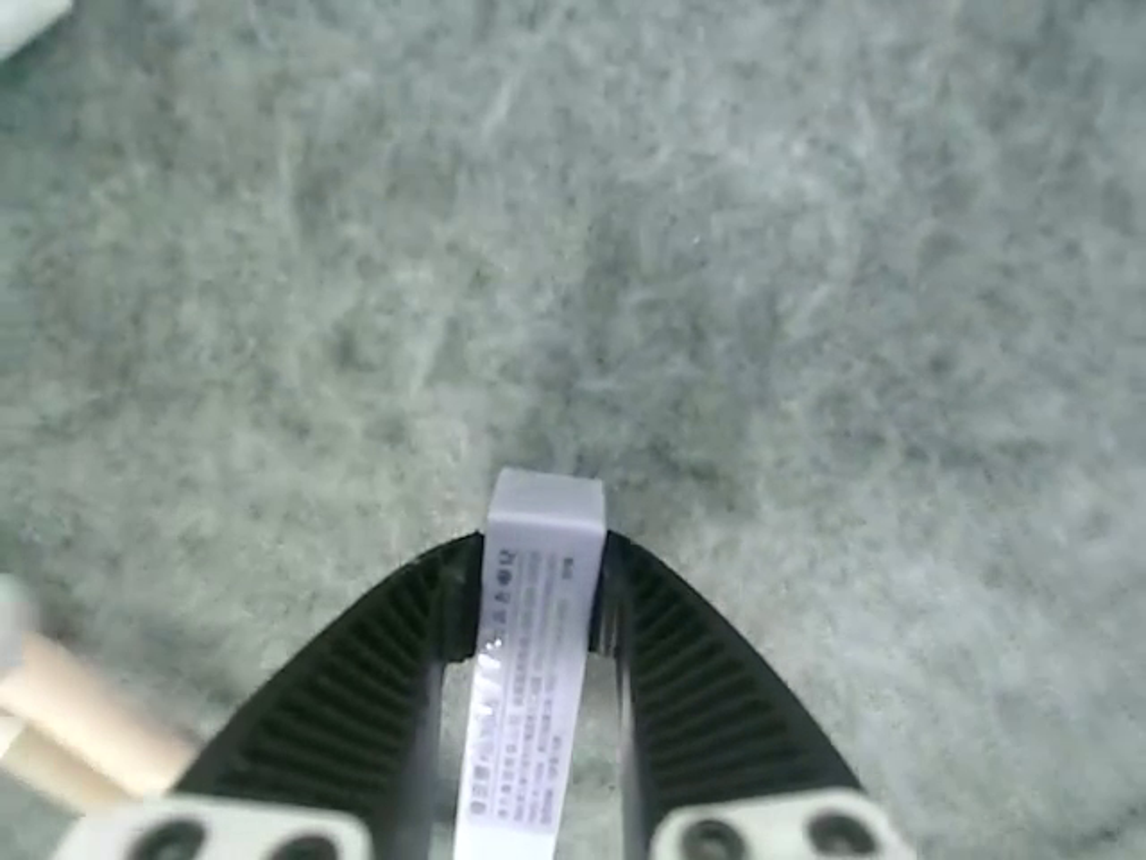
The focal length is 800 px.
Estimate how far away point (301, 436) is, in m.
0.13
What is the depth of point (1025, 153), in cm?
11.3
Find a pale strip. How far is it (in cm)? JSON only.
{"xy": [523, 681], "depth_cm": 12.3}
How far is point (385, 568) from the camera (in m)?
0.14
